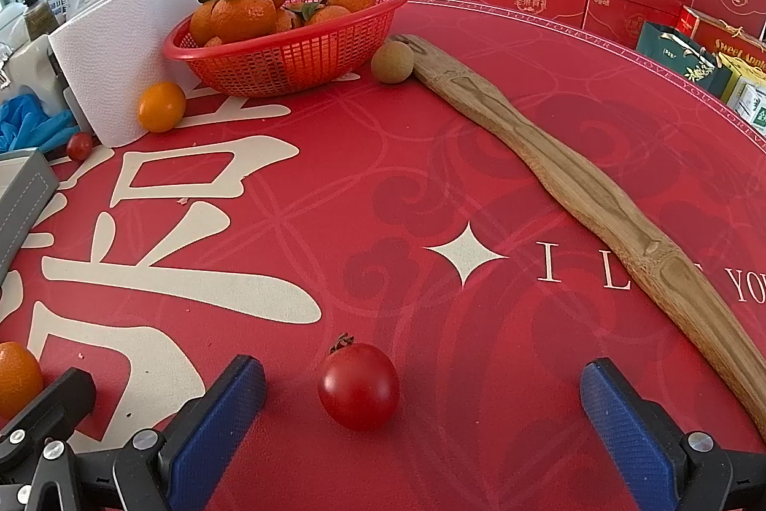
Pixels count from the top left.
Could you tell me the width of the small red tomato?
~2.3 cm

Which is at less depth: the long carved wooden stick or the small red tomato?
the small red tomato

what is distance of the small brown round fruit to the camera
~19.7 cm

